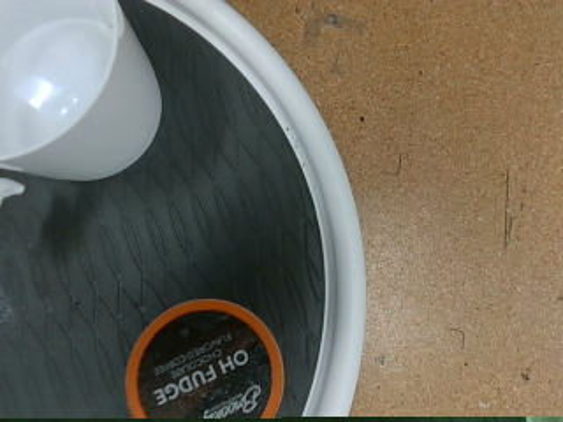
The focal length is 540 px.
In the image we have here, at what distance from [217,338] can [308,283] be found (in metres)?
0.059

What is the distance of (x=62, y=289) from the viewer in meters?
0.219

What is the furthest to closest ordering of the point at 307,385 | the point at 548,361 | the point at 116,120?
the point at 548,361 → the point at 307,385 → the point at 116,120

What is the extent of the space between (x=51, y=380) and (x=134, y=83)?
0.124m

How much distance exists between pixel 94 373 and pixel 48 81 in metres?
0.118

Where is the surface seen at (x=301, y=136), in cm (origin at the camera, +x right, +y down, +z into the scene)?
(0.5, -3.1, 22.4)

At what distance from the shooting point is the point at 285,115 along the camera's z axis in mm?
227

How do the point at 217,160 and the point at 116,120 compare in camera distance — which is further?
the point at 217,160

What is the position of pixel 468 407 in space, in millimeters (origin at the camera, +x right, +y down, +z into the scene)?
(131, 144, 397)

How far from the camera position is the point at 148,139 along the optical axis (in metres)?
0.223

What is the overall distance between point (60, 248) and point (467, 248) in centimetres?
29.5

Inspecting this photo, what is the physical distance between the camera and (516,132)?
42.1cm

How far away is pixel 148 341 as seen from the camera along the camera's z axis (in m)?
0.175

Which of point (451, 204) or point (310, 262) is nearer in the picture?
point (310, 262)

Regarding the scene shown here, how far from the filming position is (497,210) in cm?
41.3

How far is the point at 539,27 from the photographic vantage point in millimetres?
432

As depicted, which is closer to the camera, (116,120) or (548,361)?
(116,120)

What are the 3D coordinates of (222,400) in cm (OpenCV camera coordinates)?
(-2.2, 6.1, 17.3)

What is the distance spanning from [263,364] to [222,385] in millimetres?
14

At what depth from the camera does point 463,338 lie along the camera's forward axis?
0.402m

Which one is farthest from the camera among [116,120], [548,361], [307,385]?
[548,361]

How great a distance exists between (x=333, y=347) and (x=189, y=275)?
6.6 centimetres

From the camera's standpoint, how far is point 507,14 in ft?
1.414
